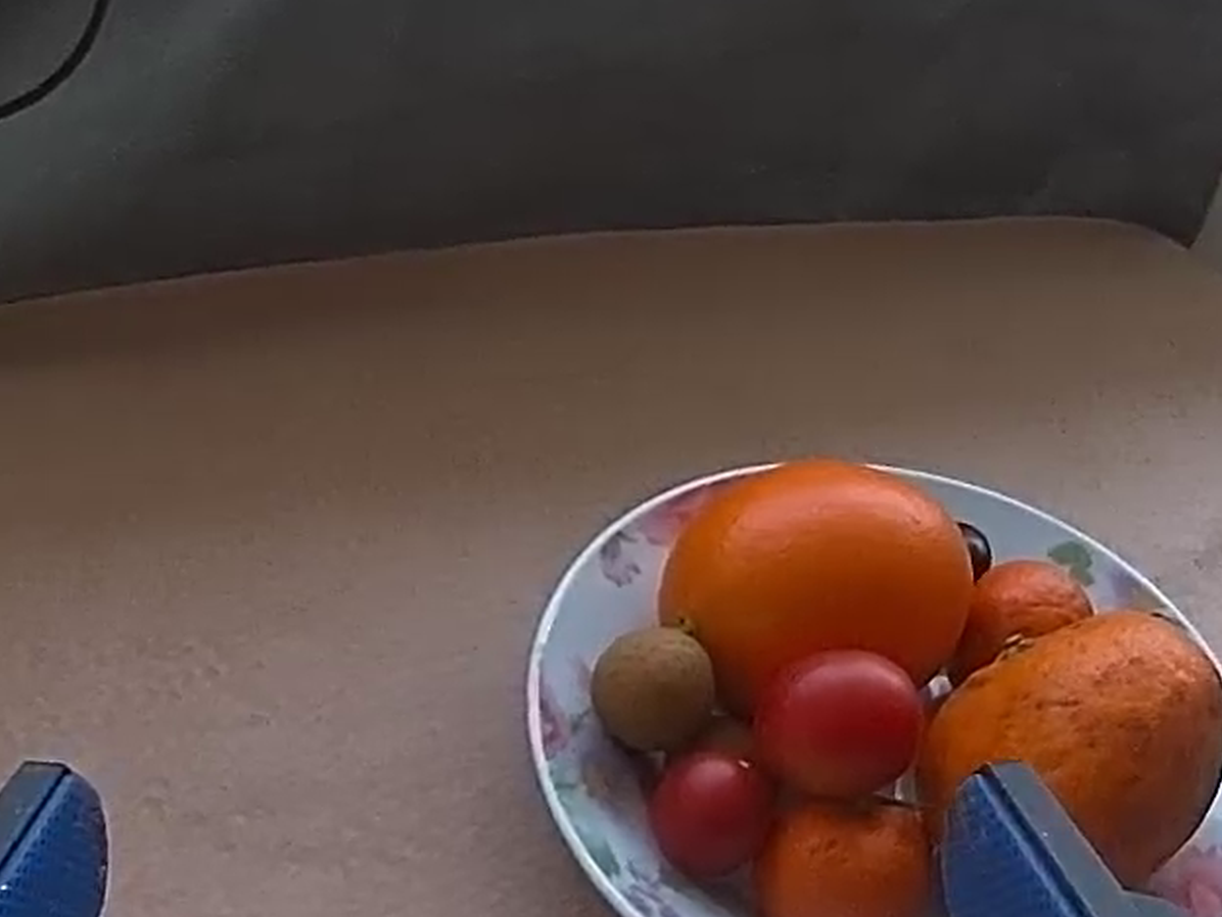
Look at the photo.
If the rough mandarin at (1099, 725) and the small brown fruit at (653, 686) traded places in a tray, with the rough mandarin at (1099, 725) moving to where the small brown fruit at (653, 686) is, which way in the image would the rough mandarin at (1099, 725) move, right or left? left
Turning the picture 90 degrees anticlockwise into portrait, which half would hold the rough mandarin at (1099, 725), the bottom or top? top
